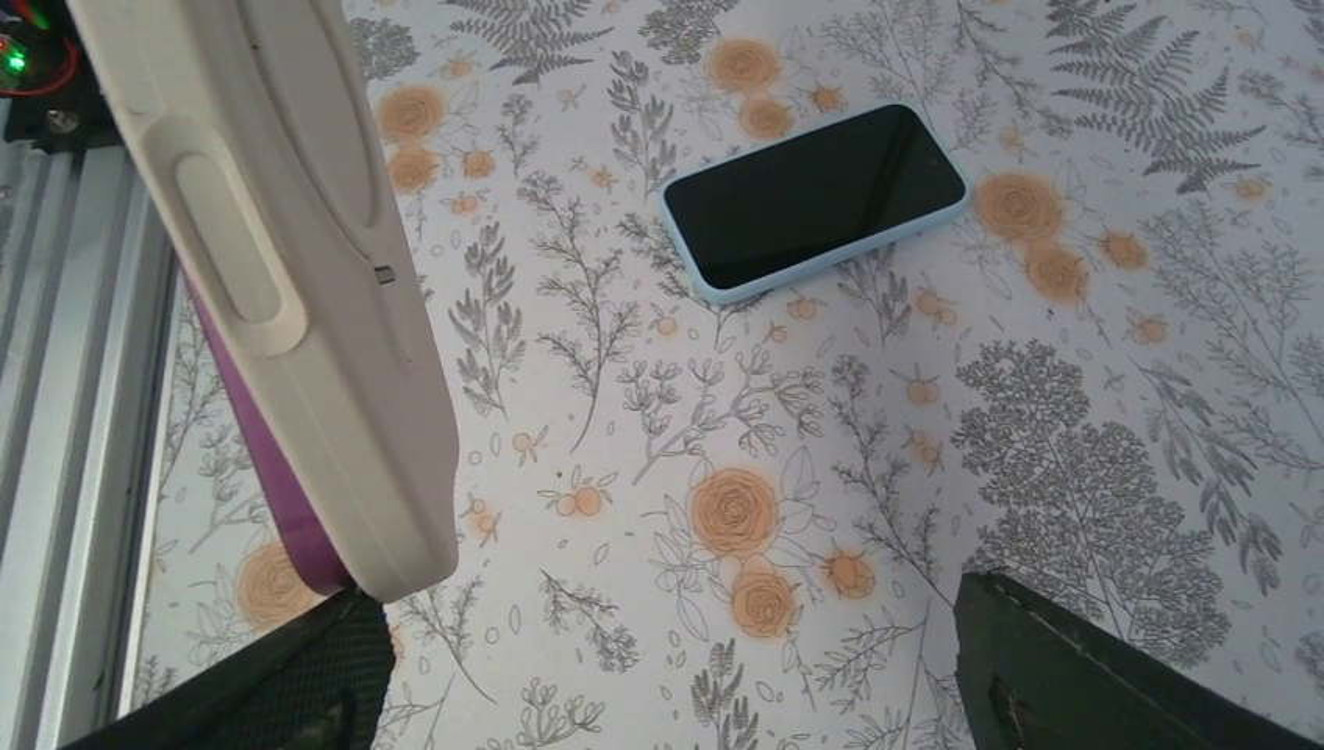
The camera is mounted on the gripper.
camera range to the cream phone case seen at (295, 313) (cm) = 8
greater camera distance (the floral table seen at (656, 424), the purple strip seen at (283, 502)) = floral table
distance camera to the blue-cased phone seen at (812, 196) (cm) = 34
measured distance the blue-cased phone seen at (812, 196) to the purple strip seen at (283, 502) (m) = 0.30
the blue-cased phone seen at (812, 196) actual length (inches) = 6
